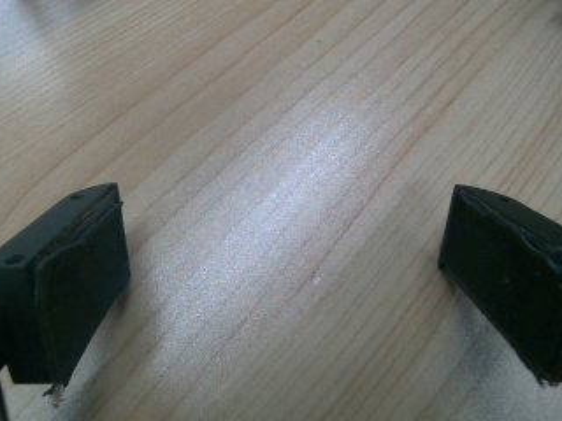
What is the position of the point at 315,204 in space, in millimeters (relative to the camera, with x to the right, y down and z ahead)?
(10, -2, 111)

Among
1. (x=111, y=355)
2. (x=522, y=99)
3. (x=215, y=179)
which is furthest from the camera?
(x=522, y=99)

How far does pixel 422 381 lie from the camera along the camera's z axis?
0.307 ft

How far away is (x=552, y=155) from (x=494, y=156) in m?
0.02

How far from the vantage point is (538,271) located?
0.07m

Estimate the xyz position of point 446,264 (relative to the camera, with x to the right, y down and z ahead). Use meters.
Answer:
(0.044, 0.014, 0.103)

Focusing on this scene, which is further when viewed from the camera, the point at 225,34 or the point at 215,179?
the point at 225,34

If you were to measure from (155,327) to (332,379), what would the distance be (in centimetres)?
4.5

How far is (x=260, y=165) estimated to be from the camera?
11.5 centimetres

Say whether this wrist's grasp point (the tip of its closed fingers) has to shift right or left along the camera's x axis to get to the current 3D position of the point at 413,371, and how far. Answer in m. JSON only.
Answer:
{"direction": "right", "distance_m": 0.029}

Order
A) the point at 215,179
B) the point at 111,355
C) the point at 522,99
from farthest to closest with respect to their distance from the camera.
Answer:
the point at 522,99, the point at 215,179, the point at 111,355

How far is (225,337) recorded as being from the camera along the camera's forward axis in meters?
0.09

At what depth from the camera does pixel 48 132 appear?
0.375ft

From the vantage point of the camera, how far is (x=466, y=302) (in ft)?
0.34

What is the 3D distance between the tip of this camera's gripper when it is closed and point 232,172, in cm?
2.2

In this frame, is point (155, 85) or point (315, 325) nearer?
point (315, 325)

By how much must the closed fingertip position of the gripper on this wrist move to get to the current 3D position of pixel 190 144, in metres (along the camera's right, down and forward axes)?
(-0.031, -0.022, 0.004)

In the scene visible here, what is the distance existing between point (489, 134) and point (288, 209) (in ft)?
0.23

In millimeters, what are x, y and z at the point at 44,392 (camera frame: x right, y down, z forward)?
(-48, 37, 74)

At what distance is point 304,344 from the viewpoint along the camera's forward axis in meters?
0.10

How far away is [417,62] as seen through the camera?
0.14 metres

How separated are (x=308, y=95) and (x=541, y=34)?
95 mm

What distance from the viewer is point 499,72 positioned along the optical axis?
13.7cm

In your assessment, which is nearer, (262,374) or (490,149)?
(262,374)

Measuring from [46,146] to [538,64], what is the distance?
0.17 meters

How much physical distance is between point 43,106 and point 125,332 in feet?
0.26

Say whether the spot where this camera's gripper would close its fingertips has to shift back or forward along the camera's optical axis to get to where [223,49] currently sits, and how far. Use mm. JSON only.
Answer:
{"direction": "forward", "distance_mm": 21}
